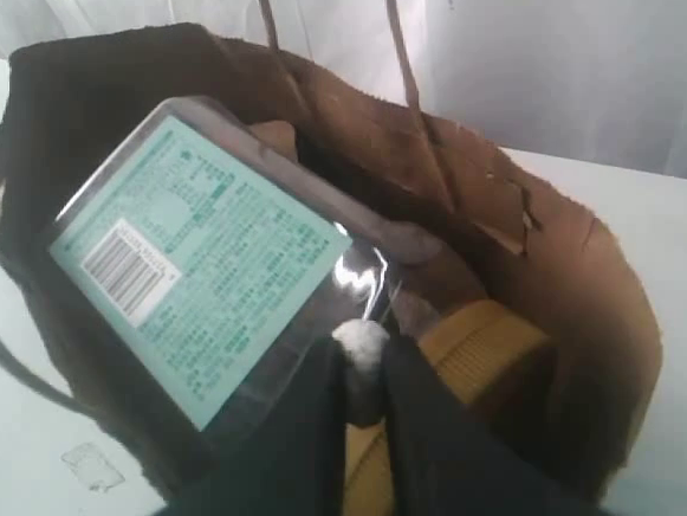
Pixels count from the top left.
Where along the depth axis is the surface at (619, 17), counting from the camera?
497 mm.
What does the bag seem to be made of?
The bag seems to be made of brown paper.
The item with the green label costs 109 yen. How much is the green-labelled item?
The green-labelled item costs 109 yen.
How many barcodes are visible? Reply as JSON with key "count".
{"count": 1}
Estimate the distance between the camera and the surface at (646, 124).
566 mm.
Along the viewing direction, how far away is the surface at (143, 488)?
399 mm.
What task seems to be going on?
Packing or unpacking a bag
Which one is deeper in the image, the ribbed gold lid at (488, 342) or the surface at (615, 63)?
The surface at (615, 63).
